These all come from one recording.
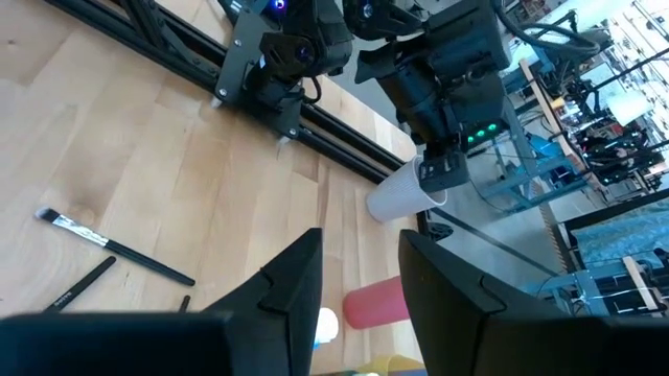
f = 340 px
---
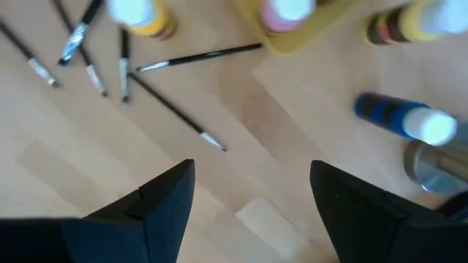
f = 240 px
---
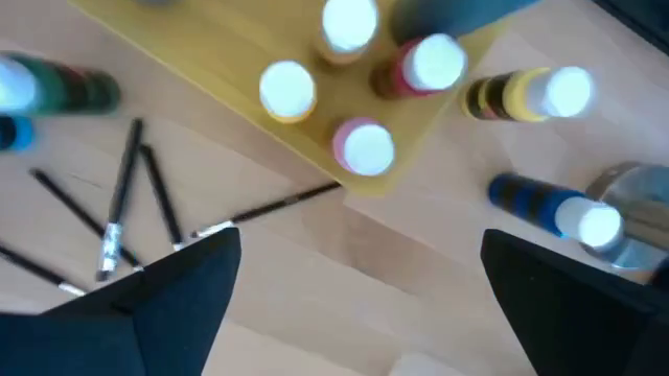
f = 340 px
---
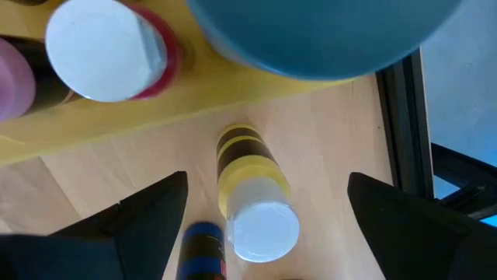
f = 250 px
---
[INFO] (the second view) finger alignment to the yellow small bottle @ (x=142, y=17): 7.1cm left, 7.1cm up
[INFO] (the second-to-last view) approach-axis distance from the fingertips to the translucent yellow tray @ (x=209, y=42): 17.9cm
